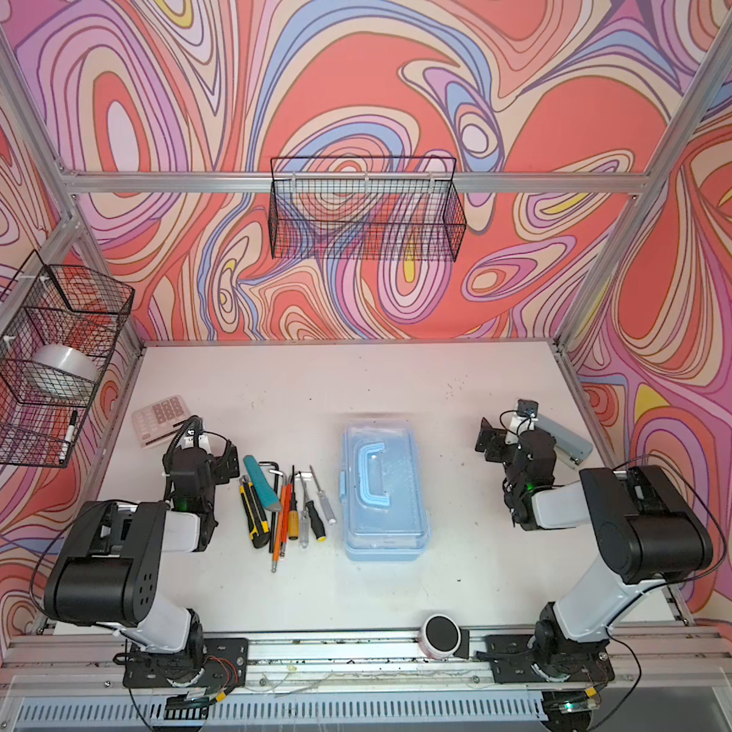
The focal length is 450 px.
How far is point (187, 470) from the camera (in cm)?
71.8
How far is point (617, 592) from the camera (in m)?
0.53
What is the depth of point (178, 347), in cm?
126.7
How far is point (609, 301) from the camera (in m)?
1.09
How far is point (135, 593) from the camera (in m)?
0.45
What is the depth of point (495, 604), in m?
0.82
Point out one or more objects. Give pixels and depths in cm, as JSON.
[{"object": "white tape roll", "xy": [67, 375], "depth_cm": 71.3}]
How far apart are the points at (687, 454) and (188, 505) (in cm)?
91.3
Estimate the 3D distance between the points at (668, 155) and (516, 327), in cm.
50.9
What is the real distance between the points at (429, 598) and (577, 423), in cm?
57.2
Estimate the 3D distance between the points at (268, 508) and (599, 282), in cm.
96.5
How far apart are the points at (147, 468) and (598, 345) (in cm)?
112.8
